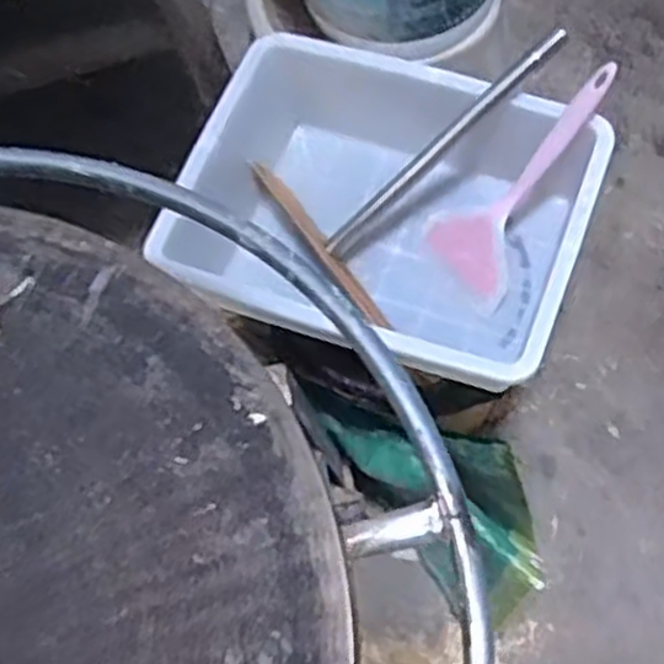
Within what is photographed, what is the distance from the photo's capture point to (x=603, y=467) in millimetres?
1042

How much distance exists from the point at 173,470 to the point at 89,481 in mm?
47

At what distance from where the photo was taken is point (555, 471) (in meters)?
1.052

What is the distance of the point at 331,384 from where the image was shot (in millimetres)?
869

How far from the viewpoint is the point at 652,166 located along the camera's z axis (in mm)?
1201

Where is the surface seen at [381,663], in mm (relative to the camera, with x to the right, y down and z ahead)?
(56, 369, 981)

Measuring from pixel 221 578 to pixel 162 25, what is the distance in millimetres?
657

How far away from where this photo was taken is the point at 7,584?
1.645 ft

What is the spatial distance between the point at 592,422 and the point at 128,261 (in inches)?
26.59

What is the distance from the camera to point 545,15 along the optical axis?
4.533ft

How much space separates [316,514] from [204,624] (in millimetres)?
80

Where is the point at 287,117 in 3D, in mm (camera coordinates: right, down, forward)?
(-43, -223, 975)

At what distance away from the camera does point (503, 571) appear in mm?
868

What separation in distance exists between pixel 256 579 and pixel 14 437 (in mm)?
166

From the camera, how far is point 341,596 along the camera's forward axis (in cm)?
47.3

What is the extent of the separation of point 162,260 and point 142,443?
12.46 inches

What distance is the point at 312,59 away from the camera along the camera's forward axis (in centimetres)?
89.9

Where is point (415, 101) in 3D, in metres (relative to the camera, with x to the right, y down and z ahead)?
(0.084, -0.224, 0.891)
